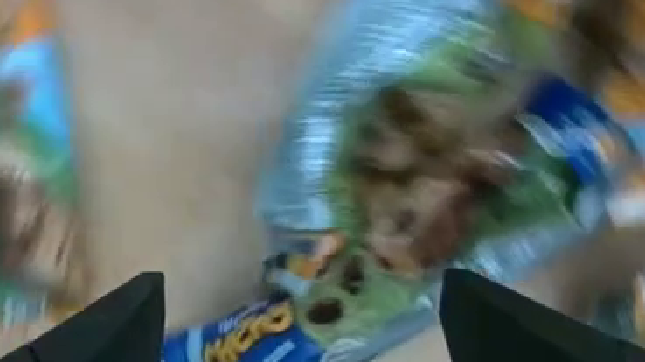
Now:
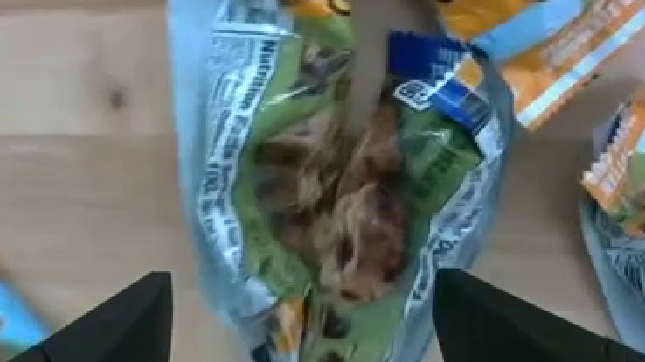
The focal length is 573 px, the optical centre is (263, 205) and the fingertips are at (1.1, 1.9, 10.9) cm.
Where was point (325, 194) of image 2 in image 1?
[410, 168]
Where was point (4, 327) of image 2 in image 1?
[33, 99]
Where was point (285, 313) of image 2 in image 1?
[325, 245]
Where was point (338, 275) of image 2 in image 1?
[384, 240]
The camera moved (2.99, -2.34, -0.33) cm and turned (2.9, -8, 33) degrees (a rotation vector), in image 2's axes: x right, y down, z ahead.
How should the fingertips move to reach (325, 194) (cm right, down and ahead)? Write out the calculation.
Same point in image 1: (410, 168)
Lens distortion: small
Without the rotation = (410, 168) rotated by (-2.9, 8, -33) degrees = (455, 95)
Shift in x = 455 - 325 = 130 px
Pixels from centre = 455 - 263 = 192 px
Depth = (focal length * move right - pixels from centre * move ahead) / shift = (573 * 2.99 - 192 * (-0.33)) / 130 = (1713.27 - (-63.36)) / 130 = 1776.63 / 130 = 13.7 cm
Right of the camera = (x - centre x) * depth / focal length = (325 - 263) * 13.7 / 573 = 1.5 cm
Down from the camera = (y - centre y) * depth / focal length = (194 - 205) * 13.7 / 573 = -0.3 cm
Offset = (right, down, depth) - fingertips = (1.5, -0.3, 13.7) - (1.1, 1.9, 10.9) = (0.4, -2.2, 2.8) cm
Would closing now pinch that exact spot? no
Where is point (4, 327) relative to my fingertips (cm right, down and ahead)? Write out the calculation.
Same point in image 1: (33, 99)
Lens distortion: small
Without the rotation = (33, 99) rotated by (-2.9, 8, -33) degrees = (107, 245)
Shift in x = 107 - 4 = 103 px
Pixels from centre = 107 - 263 = -156 px
Depth = (focal length * move right - pixels from centre * move ahead) / shift = (573 * 2.99 - (-156) * (-0.33)) / 103 = (1713.27 - 51.48) / 103 = 1661.79 / 103 = 16.1 cm
Right of the camera = (x - centre x) * depth / focal length = (4 - 263) * 16.1 / 573 = -7.3 cm
Down from the camera = (y - centre y) * depth / focal length = (327 - 205) * 16.1 / 573 = 3.4 cm
Offset = (right, down, depth) - fingertips = (-7.3, 3.4, 16.1) - (1.1, 1.9, 10.9) = (-8.4, 1.5, 5.2) cm
Would closing now pinch that exact spot? no
